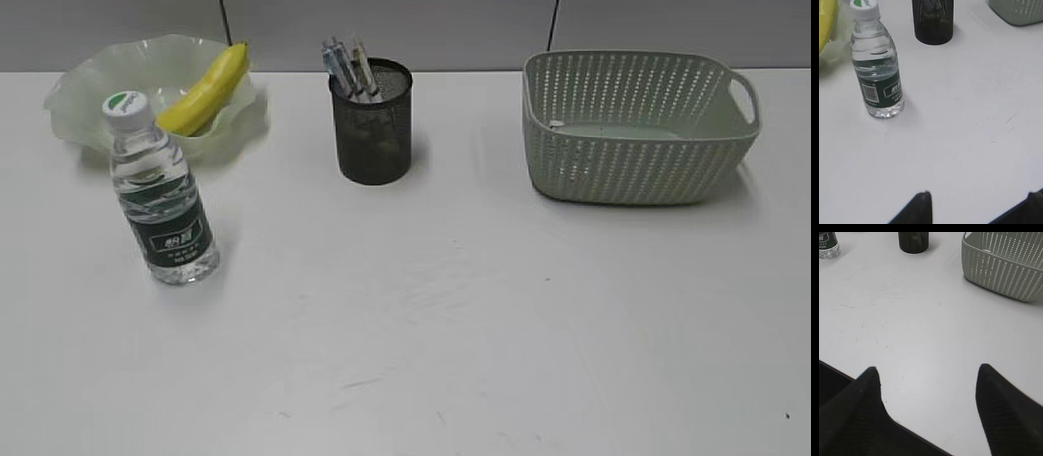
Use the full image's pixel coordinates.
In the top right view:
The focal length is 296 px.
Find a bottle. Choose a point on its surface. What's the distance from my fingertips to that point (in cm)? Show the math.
Where the fingertips would meet: pixel (978, 221), depth ≈ 12.0 cm
Bottle: pixel (878, 73), depth ≈ 39.1 cm
Forward = object depth − fingertip depth = 39.1 − 12.0 = 27.1 cm
Right of the fingertips ≈ -12.5 cm
Down from the fingertips ≈ -11.5 cm
Straight-line distance = √(forward² + right² + down²) = √(27.1² + (-12.5)² + (-11.5)²) = 32.0 cm
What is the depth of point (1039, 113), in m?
0.492
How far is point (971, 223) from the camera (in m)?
0.365
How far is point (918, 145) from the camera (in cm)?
43.2
